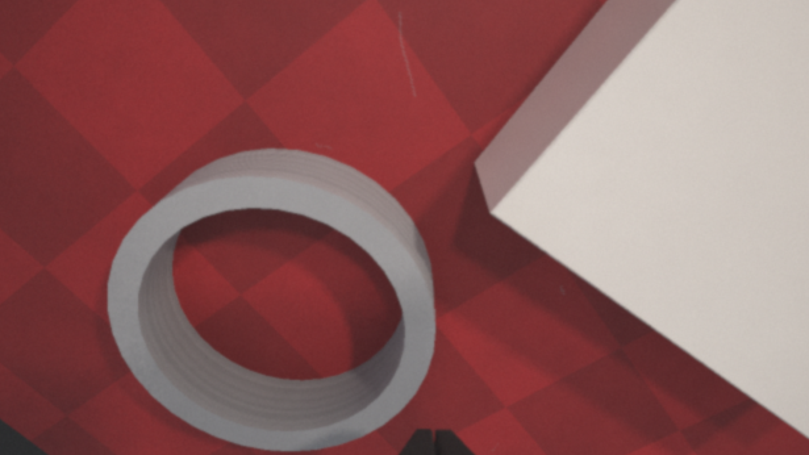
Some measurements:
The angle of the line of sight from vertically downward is 25°.
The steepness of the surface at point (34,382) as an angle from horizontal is 0°.
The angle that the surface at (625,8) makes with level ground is 90°.
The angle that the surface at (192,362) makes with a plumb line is 0°.
